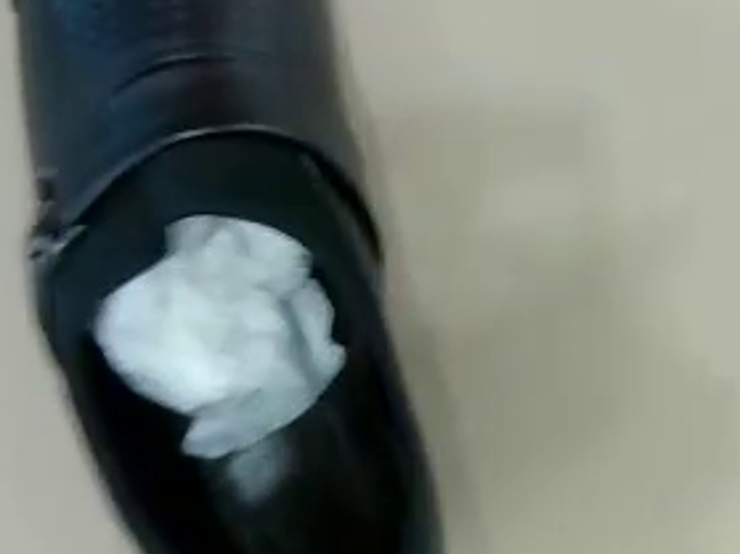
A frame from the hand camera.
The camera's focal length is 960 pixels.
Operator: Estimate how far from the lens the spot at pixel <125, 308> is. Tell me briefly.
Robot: 20.1 cm or so.
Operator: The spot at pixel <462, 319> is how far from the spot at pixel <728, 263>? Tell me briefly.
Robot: My estimate is 8.3 cm.
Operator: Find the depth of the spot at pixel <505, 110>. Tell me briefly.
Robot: That's 27.5 cm.
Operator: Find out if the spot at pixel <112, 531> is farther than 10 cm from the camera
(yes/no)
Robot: yes
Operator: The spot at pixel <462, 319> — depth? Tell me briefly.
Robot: Its depth is about 28.0 cm.
